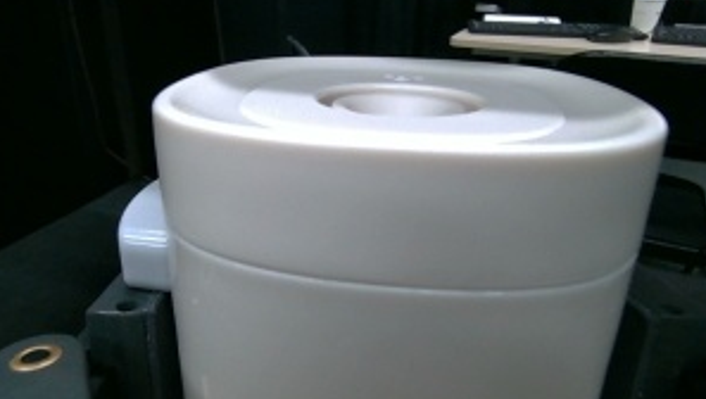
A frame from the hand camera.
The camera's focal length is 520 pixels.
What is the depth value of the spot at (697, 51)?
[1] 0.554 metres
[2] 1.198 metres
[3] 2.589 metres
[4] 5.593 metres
2
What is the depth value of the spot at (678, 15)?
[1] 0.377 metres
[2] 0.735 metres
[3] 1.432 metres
3
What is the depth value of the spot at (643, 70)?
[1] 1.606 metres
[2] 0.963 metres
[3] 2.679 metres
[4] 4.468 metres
2
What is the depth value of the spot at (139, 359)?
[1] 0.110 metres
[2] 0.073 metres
2
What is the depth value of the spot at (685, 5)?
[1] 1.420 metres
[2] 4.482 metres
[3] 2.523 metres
1
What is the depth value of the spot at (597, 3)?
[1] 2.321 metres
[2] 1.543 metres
2
